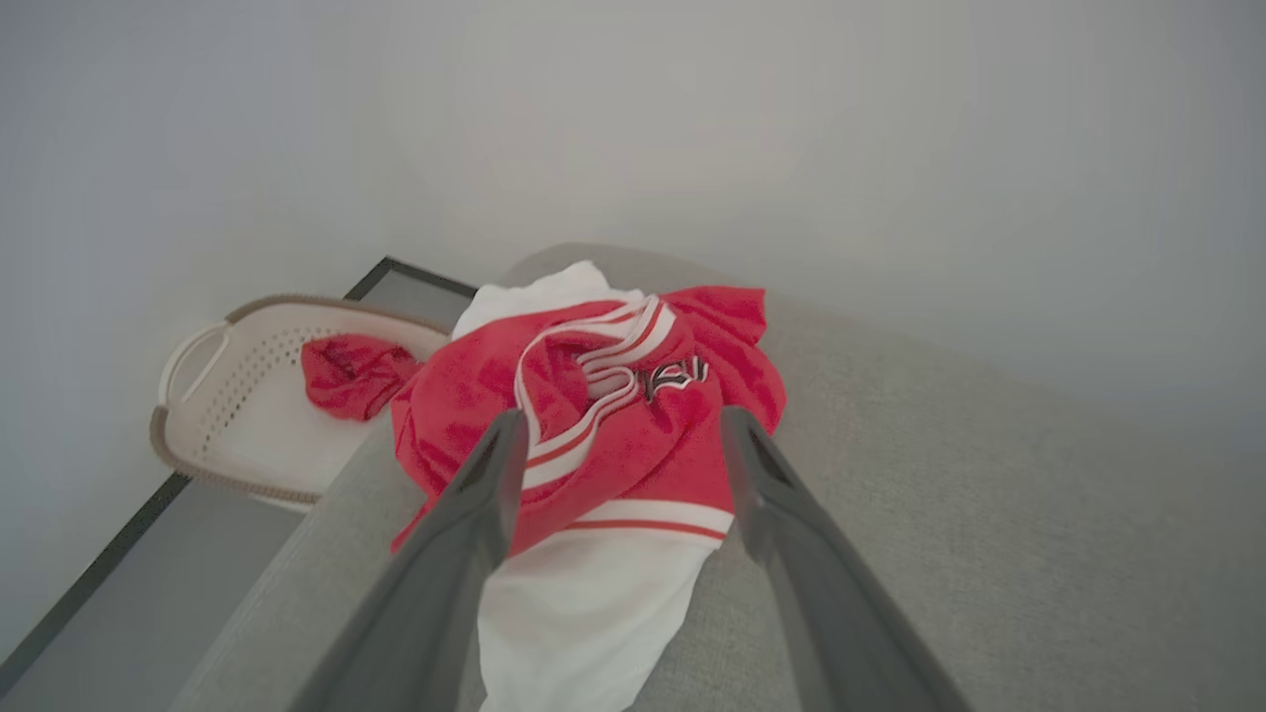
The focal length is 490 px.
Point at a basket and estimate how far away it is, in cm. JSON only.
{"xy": [243, 436], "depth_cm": 56.6}
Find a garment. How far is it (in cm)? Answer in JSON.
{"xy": [358, 367], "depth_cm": 60.2}
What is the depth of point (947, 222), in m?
0.447
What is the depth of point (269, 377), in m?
0.609
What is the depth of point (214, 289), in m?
0.548
